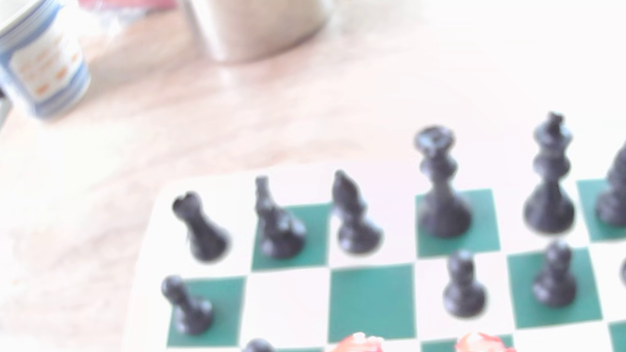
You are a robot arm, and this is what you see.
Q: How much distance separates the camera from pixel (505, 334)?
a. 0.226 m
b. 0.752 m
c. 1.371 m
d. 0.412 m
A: a
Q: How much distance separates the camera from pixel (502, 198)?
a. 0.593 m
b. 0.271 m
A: b
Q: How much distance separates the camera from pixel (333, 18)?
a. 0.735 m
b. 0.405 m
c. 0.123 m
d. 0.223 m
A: b
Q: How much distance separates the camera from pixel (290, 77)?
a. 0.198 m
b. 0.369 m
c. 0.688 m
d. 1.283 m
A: b
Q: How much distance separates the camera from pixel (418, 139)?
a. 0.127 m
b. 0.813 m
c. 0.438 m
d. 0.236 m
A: d
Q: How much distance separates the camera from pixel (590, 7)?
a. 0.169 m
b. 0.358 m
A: b
